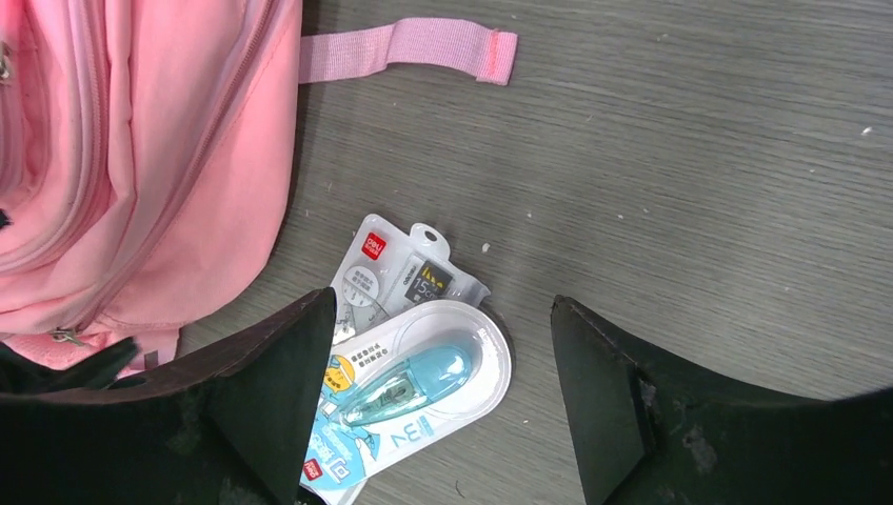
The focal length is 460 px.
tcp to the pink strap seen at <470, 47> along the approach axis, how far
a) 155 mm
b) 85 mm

a)

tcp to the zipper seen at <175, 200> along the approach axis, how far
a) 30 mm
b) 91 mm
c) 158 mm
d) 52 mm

b)

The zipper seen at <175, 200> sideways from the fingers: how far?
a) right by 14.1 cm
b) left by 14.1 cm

b)

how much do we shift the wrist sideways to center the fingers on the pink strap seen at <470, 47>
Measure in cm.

Right by 1.4 cm

